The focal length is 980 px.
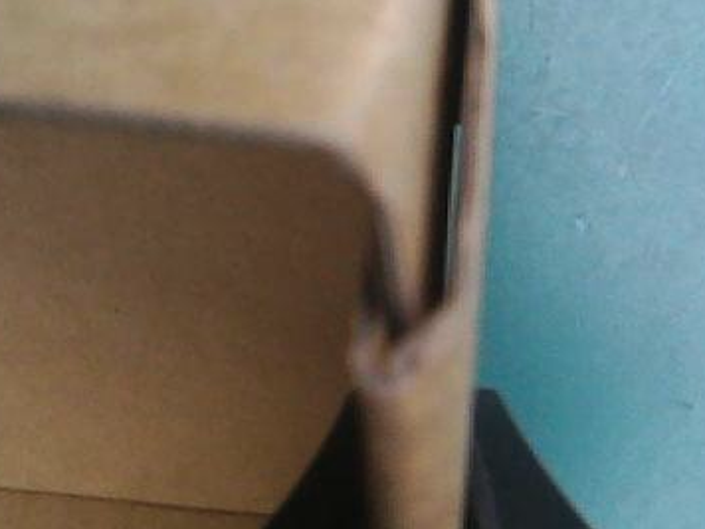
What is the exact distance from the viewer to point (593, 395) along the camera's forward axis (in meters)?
0.228

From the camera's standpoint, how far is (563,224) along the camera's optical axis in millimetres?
230

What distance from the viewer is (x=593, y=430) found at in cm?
22.8

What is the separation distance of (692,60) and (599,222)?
0.045 meters

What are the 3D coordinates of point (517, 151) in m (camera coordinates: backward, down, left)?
(-0.232, -0.027, -0.040)

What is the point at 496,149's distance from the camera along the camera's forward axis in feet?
0.764

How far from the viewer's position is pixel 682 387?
226mm

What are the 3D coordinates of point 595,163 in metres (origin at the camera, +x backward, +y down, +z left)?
(-0.230, -0.024, -0.058)

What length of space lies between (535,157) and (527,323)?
40mm

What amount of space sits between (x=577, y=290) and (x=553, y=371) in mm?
20

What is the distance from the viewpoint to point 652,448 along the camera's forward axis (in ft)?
0.742

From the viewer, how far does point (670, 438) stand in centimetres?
22.6

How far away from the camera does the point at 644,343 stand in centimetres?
22.7

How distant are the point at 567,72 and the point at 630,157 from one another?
2.6 cm

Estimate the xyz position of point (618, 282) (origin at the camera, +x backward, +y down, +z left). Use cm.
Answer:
(-22.8, 0.4, -6.3)

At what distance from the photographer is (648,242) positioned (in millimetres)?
227
